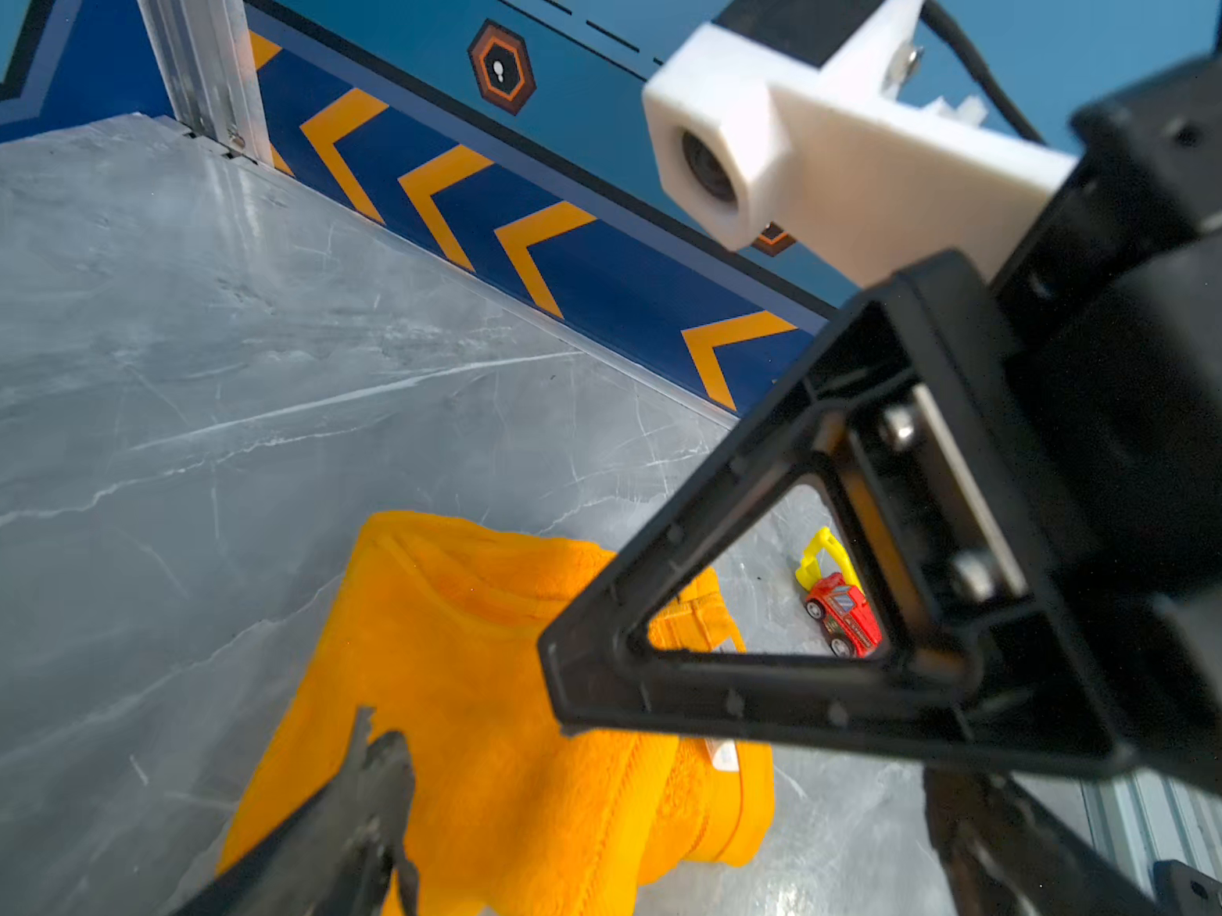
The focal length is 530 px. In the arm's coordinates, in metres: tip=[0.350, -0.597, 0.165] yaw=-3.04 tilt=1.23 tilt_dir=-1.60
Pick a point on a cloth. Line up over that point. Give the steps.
Cloth: pixel (546, 822)
Going straight down, the gripper lands at: (675, 758)
Offset right in the image ≈ -0.011 m
Offset up in the image ≈ 0.003 m
Image right, in the arm's axes = (cos(yaw), sin(yaw)) = (cos(-3.04), sin(-3.04)) = (-0.995, -0.101)
Image up, in the arm's axes = (-sin(yaw), cos(yaw)) = (0.101, -0.995)
Move = offset right · image right + offset up · image up = -0.011 · (-0.995, -0.101) + 0.003 · (0.101, -0.995) = (0.011, -0.002) m
New position = tip + move = (0.350, -0.597) + (0.011, -0.002) = (0.361, -0.599) m
Length of the move = √(0.011² + (-0.002)²) = 0.011 m
Lined up before the move (within 0.02 m)? 0.011 < 0.02, so yes
